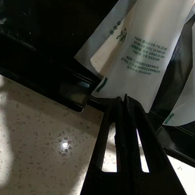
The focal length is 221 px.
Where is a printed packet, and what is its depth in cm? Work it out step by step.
Position in the image: (142, 48)
Edges: (125, 36), (171, 55)
Span in pixels = sqrt((171 - 125)**2 + (55 - 36)**2) = 50 px
Physical span ~ 2.7 cm
Depth = focal length * physical span / span in pixels = 221 * 2.7 / 50 = 11.9 cm
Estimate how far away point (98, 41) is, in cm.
13.6
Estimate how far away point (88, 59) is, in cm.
14.1
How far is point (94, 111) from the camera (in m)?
0.178
